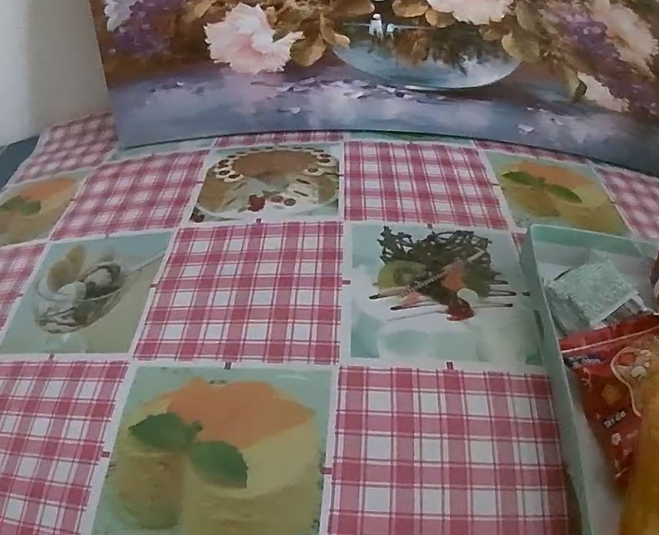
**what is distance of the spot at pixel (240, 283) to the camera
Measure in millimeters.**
Approximately 306 mm.

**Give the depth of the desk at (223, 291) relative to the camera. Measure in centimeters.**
Approximately 30.2 cm.

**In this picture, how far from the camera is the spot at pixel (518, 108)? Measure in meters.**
Approximately 0.422 m.

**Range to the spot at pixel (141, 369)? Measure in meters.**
Approximately 0.259 m.

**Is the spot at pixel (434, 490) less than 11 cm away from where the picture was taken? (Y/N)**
N.

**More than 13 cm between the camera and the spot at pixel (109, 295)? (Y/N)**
Y.

